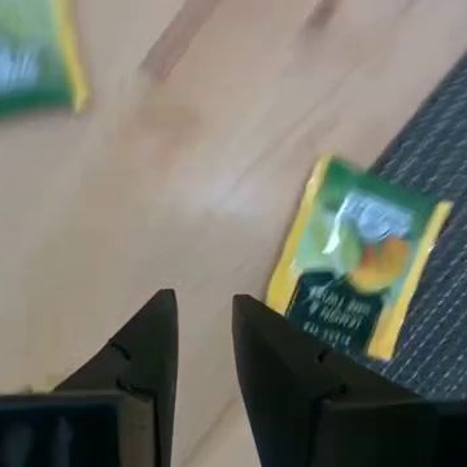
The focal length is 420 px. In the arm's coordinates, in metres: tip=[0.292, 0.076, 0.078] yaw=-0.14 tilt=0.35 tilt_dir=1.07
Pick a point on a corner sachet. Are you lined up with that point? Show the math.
Corner sachet: at (357, 253)
Spot straight below the gripper: (175, 277)
Gap right in the picture ~ 0.083 m
Gap up in the picture ~ 0.010 m
Picture right, in the arm's axes = (cos(yaw), sin(yaw)) = (cos(-0.14), sin(-0.14)) = (0.990, -0.140)
Picture up, in the arm's axes = (-sin(yaw), cos(yaw)) = (0.140, 0.990)
Move = gap right * picture right + gap up * picture up = 0.083 * (0.990, -0.140) + 0.010 * (0.140, 0.990) = (0.084, -0.002) m
New position = tip + move = (0.292, 0.076) + (0.084, -0.002) = (0.376, 0.074) m
Distance to move = sqrt(0.084**2 + (-0.002)**2) = 0.084 m
Lined up (within 0.02 m)? 0.084 >= 0.02, so no
